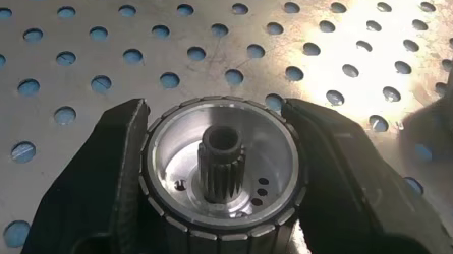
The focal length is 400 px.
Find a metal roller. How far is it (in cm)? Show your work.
Location: (222, 185)
Opposite edges: (158, 213), (297, 155)
Size in the image = √((297 − 158)² + (213 − 155)²) = 151 px
Physical size ≈ 3.3 cm
Depth = focal length × physical size / size in the image = 400 × 3.3 / 151 = 8.7 cm
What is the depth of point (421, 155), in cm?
12.2
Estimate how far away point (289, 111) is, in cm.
10.9
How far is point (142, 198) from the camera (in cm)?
9.0
